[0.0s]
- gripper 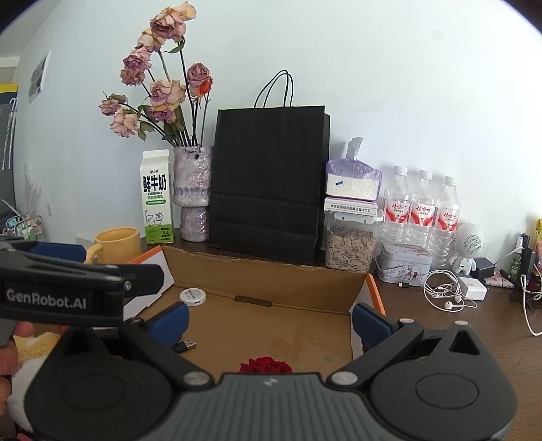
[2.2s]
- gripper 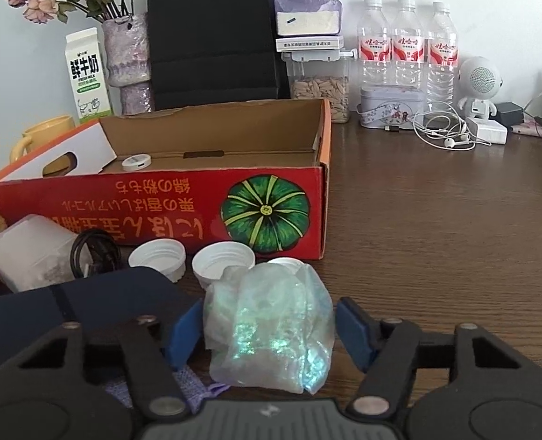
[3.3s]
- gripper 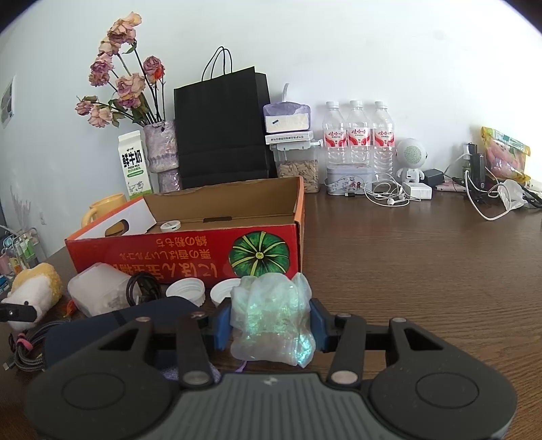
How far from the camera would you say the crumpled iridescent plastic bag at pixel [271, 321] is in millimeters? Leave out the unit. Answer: 121
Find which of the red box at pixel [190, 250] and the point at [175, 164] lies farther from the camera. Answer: point at [175, 164]
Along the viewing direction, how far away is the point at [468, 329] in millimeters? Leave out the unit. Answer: 158
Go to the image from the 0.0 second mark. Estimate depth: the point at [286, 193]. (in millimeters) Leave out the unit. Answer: 500
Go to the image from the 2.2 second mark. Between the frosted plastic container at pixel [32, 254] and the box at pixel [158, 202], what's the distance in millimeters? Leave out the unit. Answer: 102
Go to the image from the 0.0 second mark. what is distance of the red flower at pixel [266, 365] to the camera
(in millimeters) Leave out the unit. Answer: 213
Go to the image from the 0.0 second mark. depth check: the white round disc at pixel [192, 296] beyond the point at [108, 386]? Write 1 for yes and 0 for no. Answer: 1
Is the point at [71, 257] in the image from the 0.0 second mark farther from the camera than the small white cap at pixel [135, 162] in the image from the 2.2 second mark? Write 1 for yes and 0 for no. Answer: 0
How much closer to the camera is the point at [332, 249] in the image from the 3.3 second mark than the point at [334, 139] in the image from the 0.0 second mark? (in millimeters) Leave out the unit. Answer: 215
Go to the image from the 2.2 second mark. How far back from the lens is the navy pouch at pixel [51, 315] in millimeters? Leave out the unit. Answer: 140
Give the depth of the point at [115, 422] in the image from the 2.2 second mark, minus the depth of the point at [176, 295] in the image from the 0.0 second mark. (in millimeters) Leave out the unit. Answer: -325
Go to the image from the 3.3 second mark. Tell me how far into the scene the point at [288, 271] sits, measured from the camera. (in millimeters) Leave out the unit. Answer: 240
